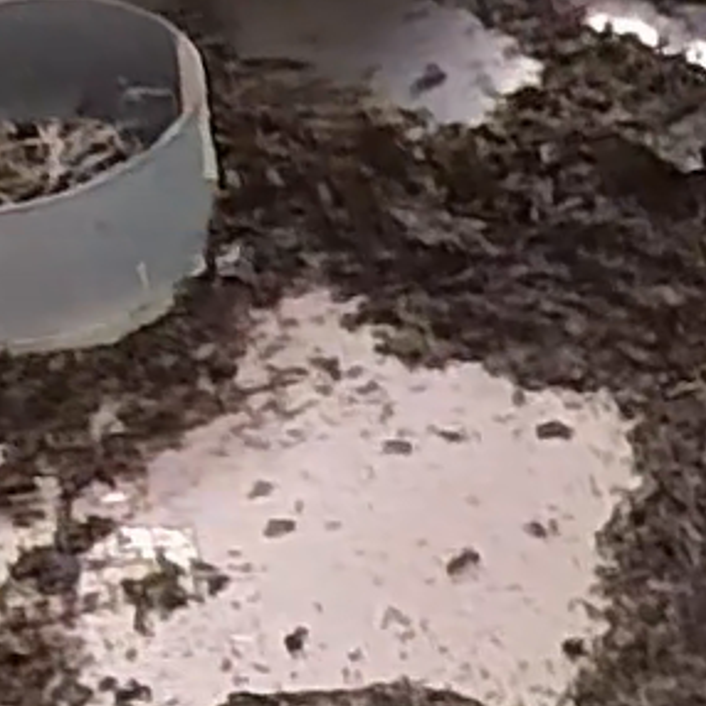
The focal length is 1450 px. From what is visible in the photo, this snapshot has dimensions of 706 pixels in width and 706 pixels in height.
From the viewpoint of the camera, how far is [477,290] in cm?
72.8

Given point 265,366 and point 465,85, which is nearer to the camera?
point 265,366

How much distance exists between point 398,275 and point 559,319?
3.44 inches

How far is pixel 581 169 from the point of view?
0.765 metres

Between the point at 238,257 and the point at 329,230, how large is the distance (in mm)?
50

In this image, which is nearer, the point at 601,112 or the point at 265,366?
the point at 265,366

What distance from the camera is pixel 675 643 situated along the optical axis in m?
0.575

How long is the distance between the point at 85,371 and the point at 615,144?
0.301 m

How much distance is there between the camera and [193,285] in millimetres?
757

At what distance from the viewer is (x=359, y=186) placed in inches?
30.72

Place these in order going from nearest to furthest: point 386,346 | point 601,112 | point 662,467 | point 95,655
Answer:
point 95,655
point 662,467
point 386,346
point 601,112

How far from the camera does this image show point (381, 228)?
0.759 m

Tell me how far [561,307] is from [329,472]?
0.149 metres

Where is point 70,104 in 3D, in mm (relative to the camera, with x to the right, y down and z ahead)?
(-160, -139, 835)

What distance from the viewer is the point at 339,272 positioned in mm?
756

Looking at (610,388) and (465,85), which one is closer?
(610,388)

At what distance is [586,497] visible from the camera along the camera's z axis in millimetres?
644

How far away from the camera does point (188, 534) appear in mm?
634

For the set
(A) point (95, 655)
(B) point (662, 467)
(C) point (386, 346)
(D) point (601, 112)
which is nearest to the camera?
(A) point (95, 655)

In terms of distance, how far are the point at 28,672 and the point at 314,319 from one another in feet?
0.778

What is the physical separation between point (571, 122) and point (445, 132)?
2.66 inches

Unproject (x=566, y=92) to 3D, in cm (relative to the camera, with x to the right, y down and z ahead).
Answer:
(12.0, -14.6, 83.1)

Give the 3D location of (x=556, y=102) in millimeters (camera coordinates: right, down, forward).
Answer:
(113, -139, 822)
